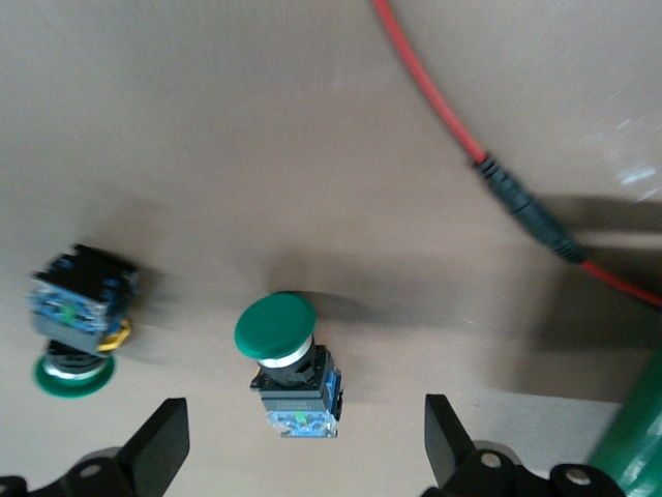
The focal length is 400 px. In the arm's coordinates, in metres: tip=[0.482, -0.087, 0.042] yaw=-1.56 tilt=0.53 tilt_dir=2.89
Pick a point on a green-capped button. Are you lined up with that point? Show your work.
Green-capped button: at (276, 325)
Where the gripper would land: (328, 319)
Error right in the image ≈ -0.021 m
Error up in the image ≈ 0.013 m
Image right, in the arm's axes = (cos(yaw), sin(yaw)) = (cos(-1.56), sin(-1.56)) = (0.011, -1.000)
Image up, in the arm's axes = (-sin(yaw), cos(yaw)) = (1.000, 0.011)
Move = error right * image right + error up * image up = -0.021 * (0.011, -1.000) + 0.013 * (1.000, 0.011) = (0.013, 0.021) m
Target = tip + move = (0.482, -0.087) + (0.013, 0.021) = (0.495, -0.066) m
Length of the move = sqrt(0.013^2 + 0.021^2) = 0.025 m
Lined up (within 0.02 m)? 0.025 >= 0.02, so no
